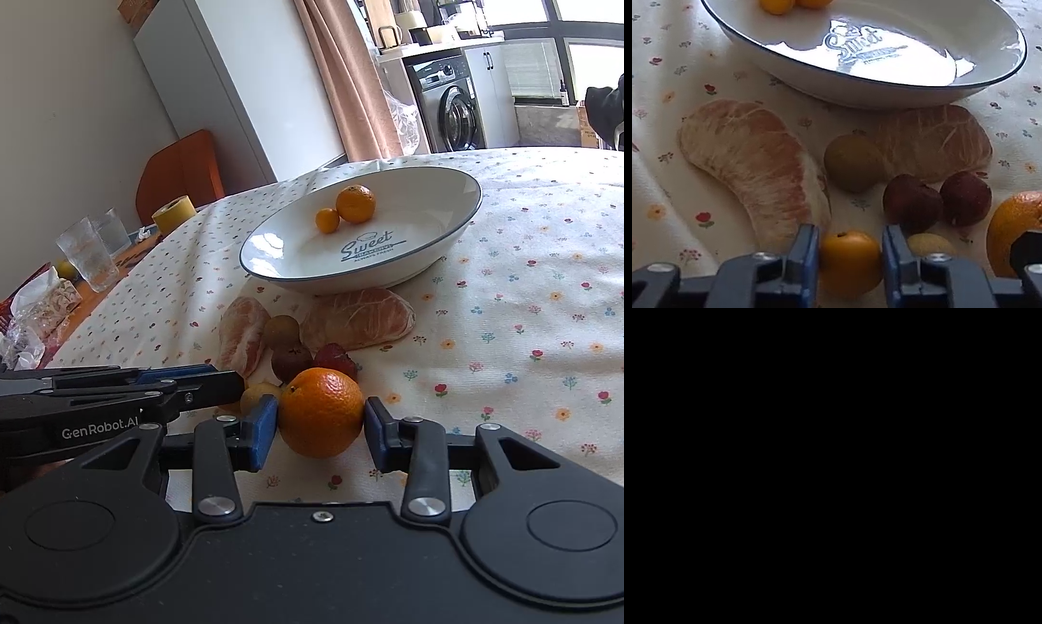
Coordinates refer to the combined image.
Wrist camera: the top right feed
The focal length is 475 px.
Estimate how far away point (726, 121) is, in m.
0.209
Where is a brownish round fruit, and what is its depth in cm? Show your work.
Location: (853, 161)
Edge pixels: (839, 136), (868, 190)
Size in the image = sqrt((868 - 839)**2 + (190 - 136)**2) = 61 px
Actual size ~ 2.7 cm
Distance = focal length * actual size / size in the image = 475 * 2.7 / 61 = 21.0 cm
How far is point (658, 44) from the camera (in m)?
0.273
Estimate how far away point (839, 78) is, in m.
0.207
